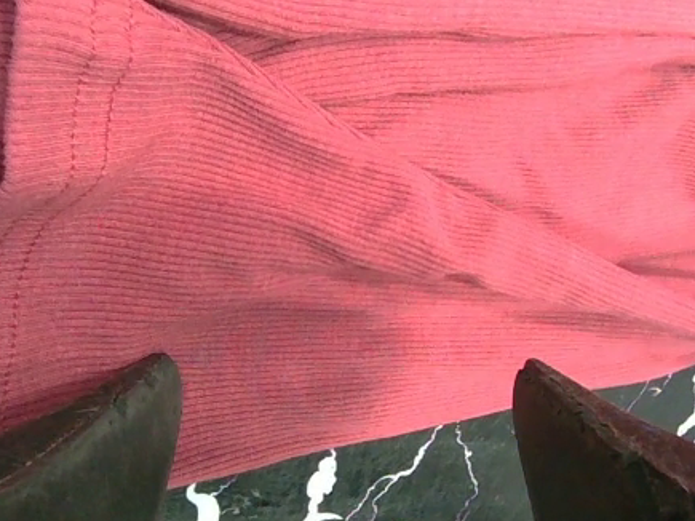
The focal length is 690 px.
Between pixel (213, 165) and pixel (365, 382), the one lying at greater depth is pixel (365, 382).
From where the picture was taken, pixel (475, 133) is about 6.5 inches away.
Taking depth into account, pixel (347, 138) and pixel (136, 224) are 1.8 inches apart.
Pixel (489, 95) sits 6.4 inches from the camera.
